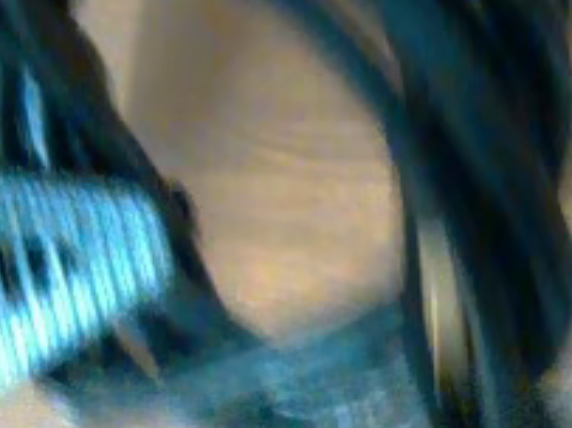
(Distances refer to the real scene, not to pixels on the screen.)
Calculate the distance from the point at [322, 159] to the point at [364, 43]. Tell me briefly.
Answer: About 0.413 m apart.
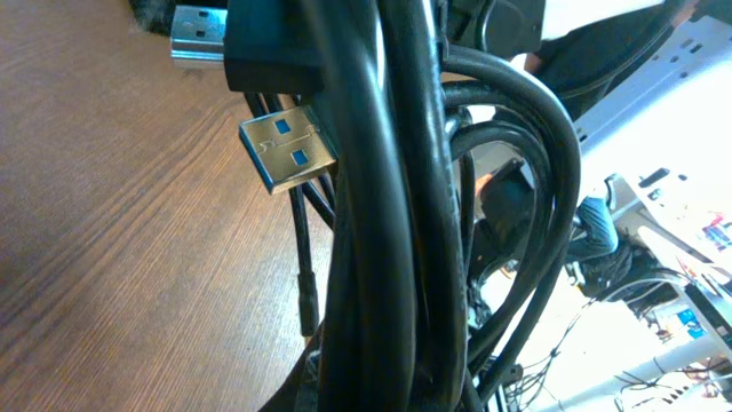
Calculate the distance from the point at [66, 266] to the point at [62, 63]. Tell me briefly.
Answer: About 0.244 m apart.
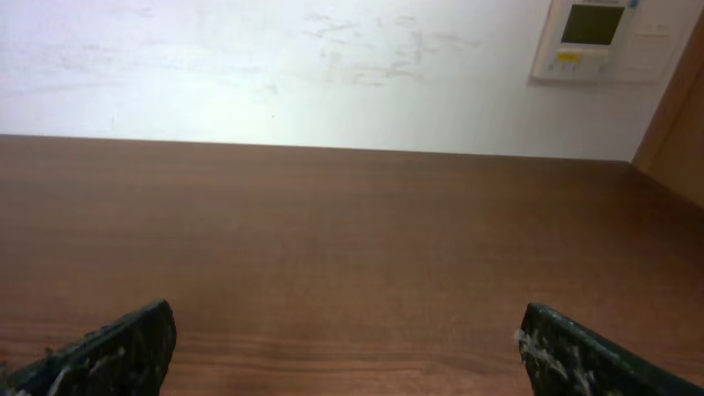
Calculate the distance from the point at [55, 74] to the point at [347, 356]. Tell me briefly.
Answer: About 0.613 m apart.
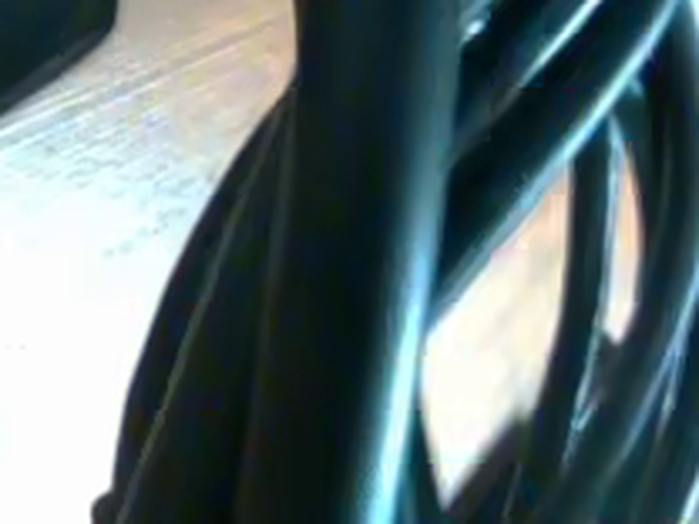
Calculate the distance from the point at [364, 438] to the point at [58, 250]. Tell me briefly.
Answer: About 0.223 m apart.
